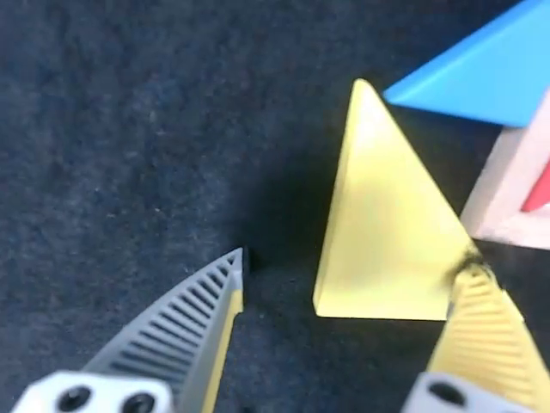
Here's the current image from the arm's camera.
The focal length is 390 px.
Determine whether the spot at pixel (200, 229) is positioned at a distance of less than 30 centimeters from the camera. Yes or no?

Yes

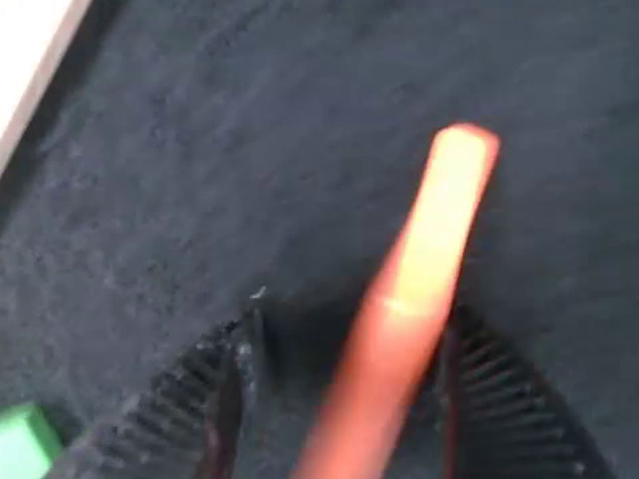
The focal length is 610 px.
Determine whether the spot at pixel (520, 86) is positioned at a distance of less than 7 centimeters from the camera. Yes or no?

No

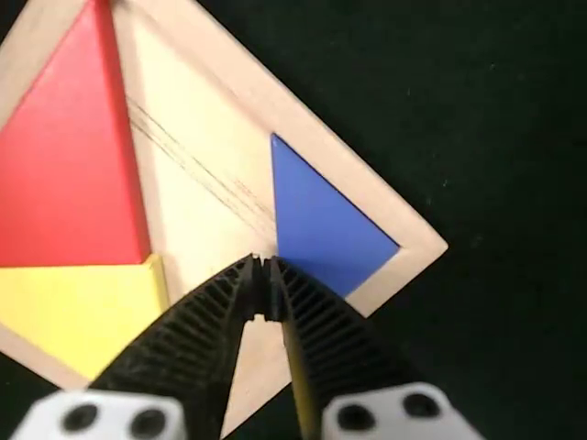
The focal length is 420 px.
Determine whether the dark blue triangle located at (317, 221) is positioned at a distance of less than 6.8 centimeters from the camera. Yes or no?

No

